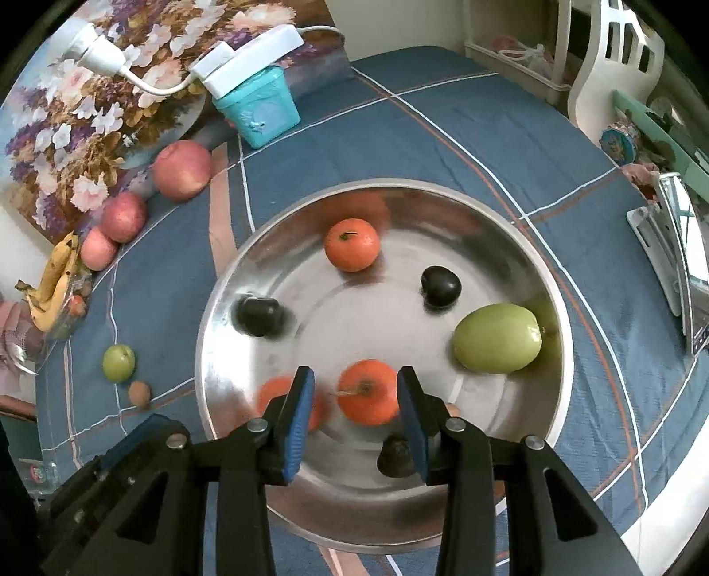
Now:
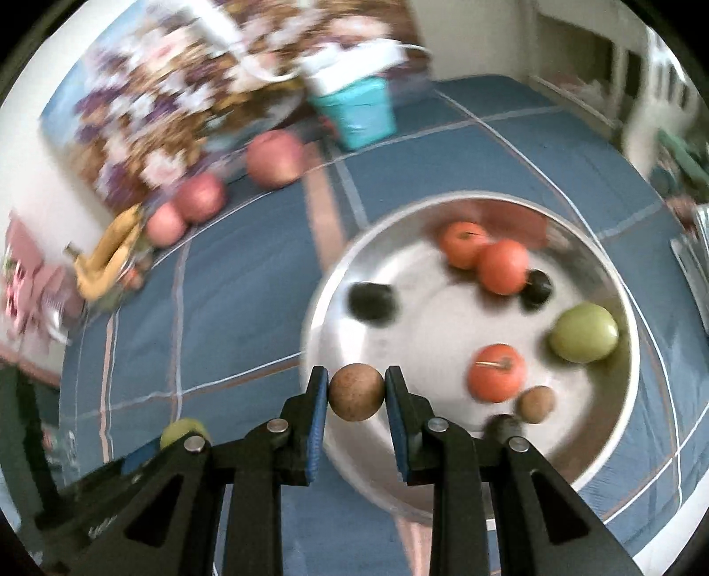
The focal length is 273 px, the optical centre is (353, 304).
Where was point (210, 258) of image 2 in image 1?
[133, 280]
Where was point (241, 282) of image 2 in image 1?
[157, 303]
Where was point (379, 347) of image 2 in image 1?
[269, 364]
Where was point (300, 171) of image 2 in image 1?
[206, 178]
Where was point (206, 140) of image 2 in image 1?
[123, 158]
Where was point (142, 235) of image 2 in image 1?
[78, 261]
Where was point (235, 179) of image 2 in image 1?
[152, 194]
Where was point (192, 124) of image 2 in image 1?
[109, 145]
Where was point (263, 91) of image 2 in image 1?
[168, 101]
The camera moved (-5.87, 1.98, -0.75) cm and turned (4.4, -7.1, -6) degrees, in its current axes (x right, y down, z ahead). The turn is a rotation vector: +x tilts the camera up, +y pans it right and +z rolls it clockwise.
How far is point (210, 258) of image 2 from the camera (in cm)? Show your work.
In image 1: (133, 280)
Lens distortion: too large to triangulate
Depth by eye ≈ 29.4 cm
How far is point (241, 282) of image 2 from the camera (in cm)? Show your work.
In image 1: (157, 303)
Lens distortion: too large to triangulate
Depth by eye ≈ 25.9 cm
